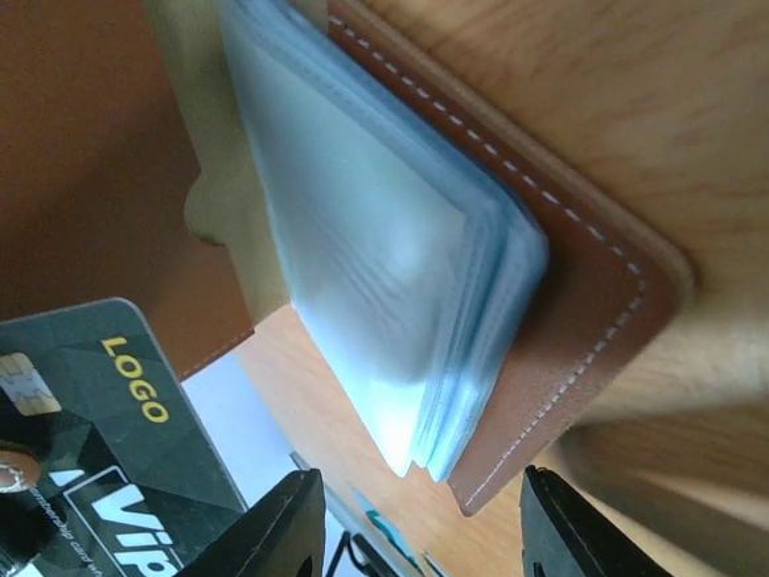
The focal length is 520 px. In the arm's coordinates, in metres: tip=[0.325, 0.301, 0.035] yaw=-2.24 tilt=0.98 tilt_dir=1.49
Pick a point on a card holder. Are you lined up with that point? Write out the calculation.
Card holder: pixel (615, 284)
Going straight down, the gripper lands at: (498, 436)
Gap right in the image ≈ 0.007 m
Gap up in the image ≈ 0.052 m
Image right, in the arm's axes = (cos(yaw), sin(yaw)) = (cos(-2.24), sin(-2.24)) = (-0.620, -0.784)
Image up, in the arm's axes = (-sin(yaw), cos(yaw)) = (0.784, -0.620)
Move = gap right × image right + gap up × image up = 0.007 × (-0.620, -0.784) + 0.052 × (0.784, -0.620) = (0.036, -0.038) m
Target = tip + move = (0.325, 0.301) + (0.036, -0.038) = (0.361, 0.263) m
Distance to move = √(0.036² + (-0.038)²) = 0.052 m
Lined up (within 0.02 m)? 0.052 ≥ 0.02, so no
